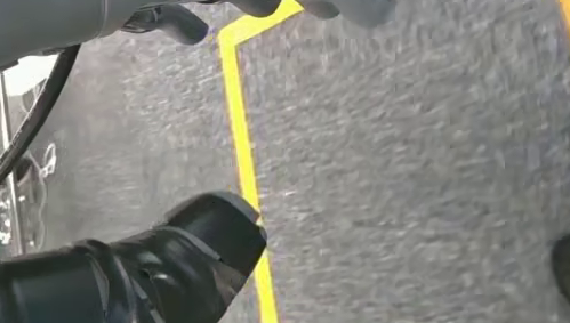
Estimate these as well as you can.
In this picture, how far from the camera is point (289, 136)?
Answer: 0.41 meters
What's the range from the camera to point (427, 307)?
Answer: 0.36 meters
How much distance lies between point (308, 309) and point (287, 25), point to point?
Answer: 0.24 meters
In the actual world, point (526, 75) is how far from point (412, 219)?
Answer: 0.12 meters
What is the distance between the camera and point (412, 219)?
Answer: 0.35 meters
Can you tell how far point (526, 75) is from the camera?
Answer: 0.29 meters
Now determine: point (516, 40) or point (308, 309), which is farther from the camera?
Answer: point (308, 309)
